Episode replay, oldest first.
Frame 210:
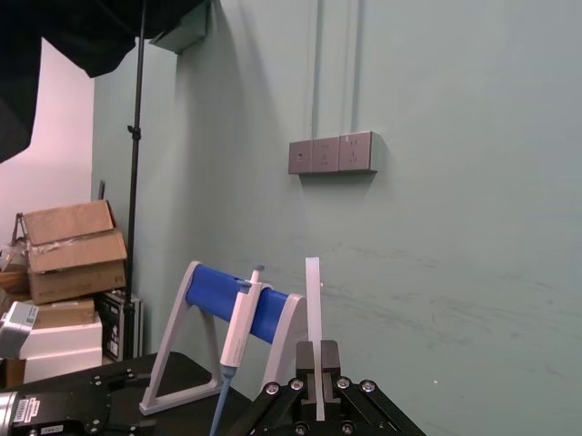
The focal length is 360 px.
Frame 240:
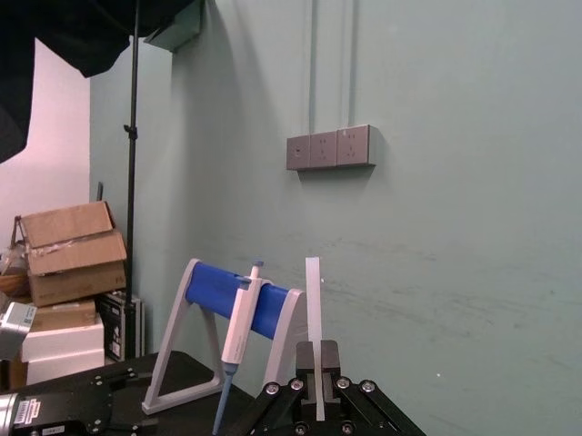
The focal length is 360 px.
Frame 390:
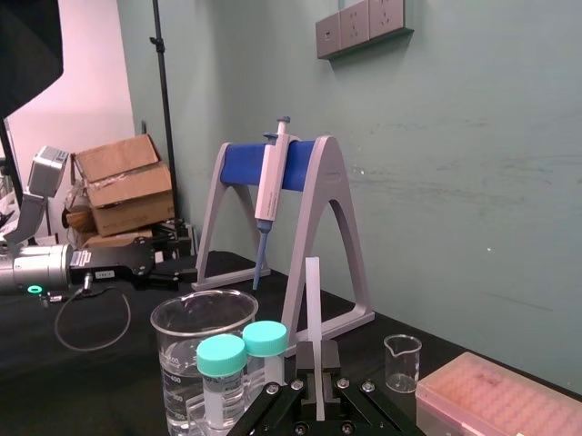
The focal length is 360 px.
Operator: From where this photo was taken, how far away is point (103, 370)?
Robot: 43.2 centimetres
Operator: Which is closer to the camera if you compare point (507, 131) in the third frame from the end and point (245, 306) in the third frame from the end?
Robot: point (245, 306) in the third frame from the end
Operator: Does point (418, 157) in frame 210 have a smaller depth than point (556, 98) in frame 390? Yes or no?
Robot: no
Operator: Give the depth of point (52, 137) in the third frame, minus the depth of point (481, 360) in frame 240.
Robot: 156.8 centimetres
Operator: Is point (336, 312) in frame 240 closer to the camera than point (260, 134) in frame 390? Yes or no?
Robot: yes
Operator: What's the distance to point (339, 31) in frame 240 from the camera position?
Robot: 87.0 centimetres
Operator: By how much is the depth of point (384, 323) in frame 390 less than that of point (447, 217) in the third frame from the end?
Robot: 17.0 centimetres
